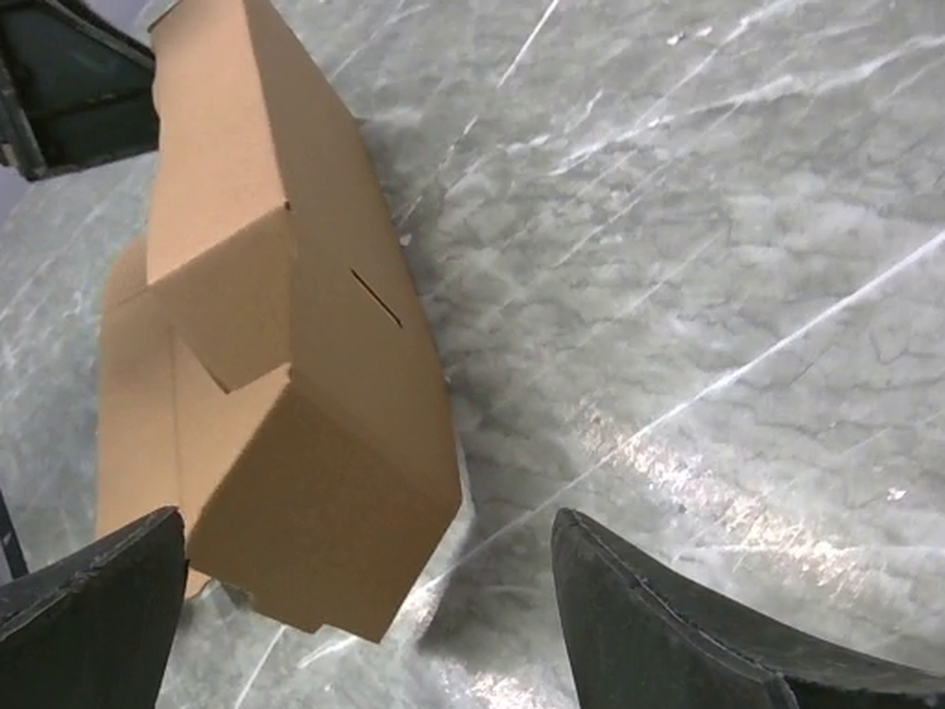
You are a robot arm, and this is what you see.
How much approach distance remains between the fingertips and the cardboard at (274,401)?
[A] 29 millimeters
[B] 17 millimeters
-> [A] 29 millimeters
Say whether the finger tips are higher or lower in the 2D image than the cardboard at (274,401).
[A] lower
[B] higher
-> [A] lower
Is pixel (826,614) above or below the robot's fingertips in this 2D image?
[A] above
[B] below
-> [B] below
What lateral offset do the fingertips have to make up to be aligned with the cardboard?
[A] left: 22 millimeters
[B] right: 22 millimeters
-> [A] left: 22 millimeters
